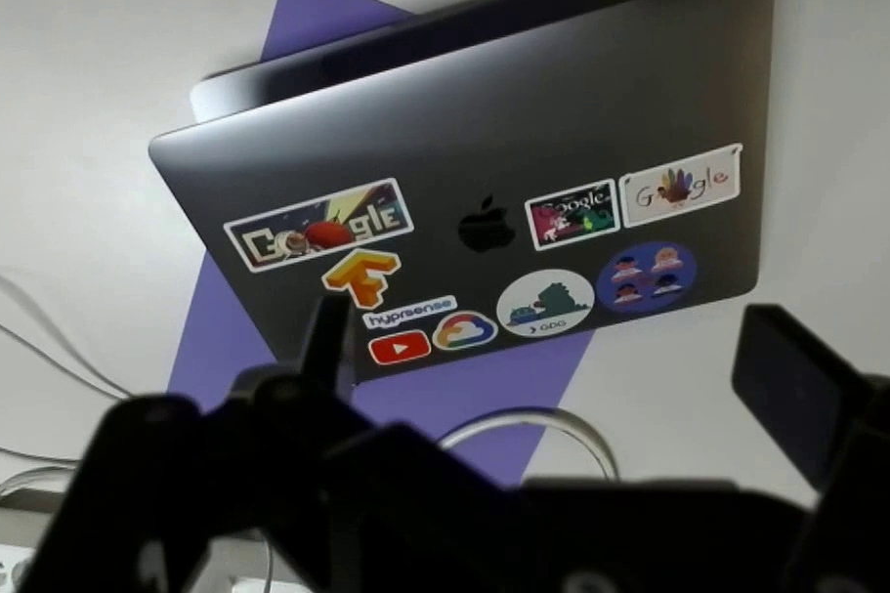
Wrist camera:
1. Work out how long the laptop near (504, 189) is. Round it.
Roughly 30 centimeters
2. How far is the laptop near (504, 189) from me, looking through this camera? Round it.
Roughly 38 centimeters
